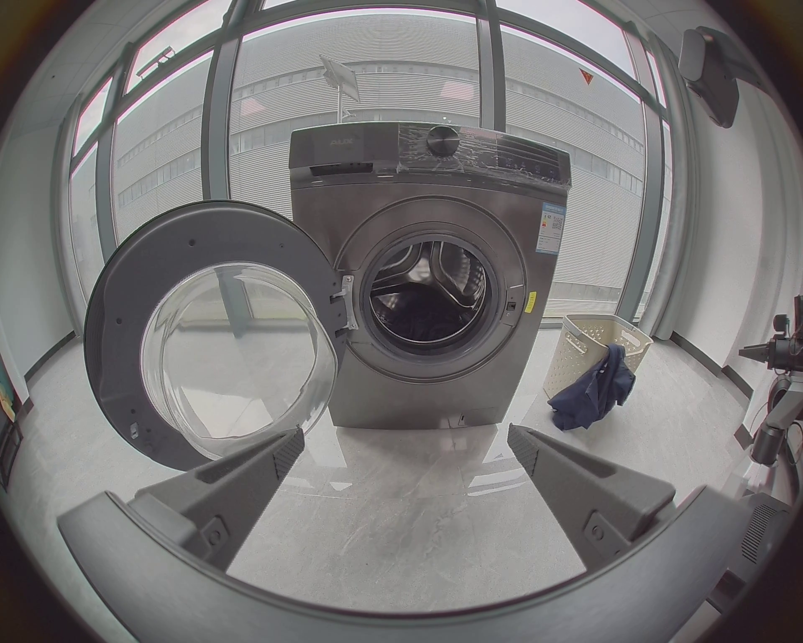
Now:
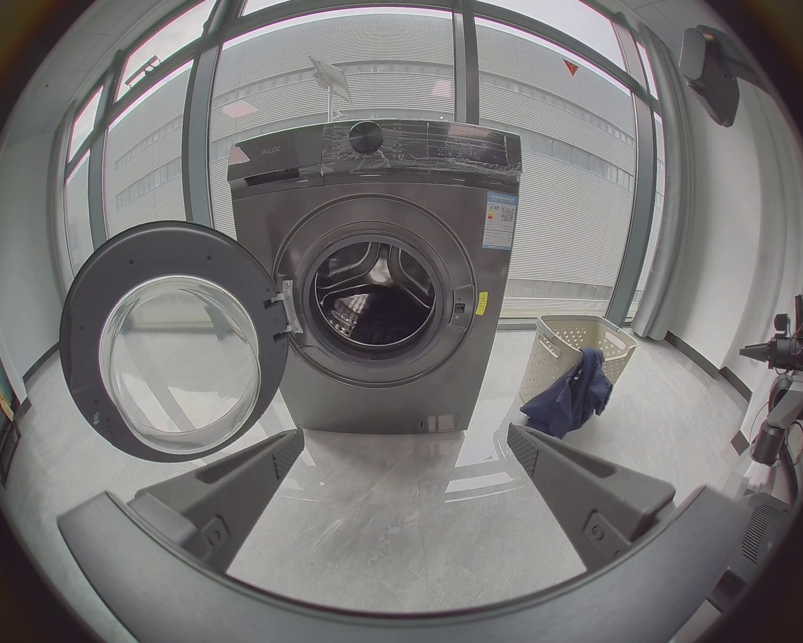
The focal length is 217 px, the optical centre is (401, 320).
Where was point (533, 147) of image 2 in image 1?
hidden
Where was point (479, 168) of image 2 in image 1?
[538, 181]
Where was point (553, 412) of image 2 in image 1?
[580, 404]
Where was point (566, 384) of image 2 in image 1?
[594, 377]
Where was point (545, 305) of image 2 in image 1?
[556, 306]
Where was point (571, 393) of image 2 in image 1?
[597, 385]
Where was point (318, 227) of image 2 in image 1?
[387, 223]
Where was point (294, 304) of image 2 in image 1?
[352, 300]
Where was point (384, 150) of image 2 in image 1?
[459, 155]
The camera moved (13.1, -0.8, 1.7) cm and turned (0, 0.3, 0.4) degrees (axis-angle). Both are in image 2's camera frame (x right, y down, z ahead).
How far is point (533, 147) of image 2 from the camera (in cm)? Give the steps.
Same point in image 1: hidden, so can't triangulate
Depth ≈ 90.5 cm
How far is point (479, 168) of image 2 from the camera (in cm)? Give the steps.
Same point in image 1: (538, 181)
Lens distortion: too large to triangulate
Depth ≈ 32.6 cm
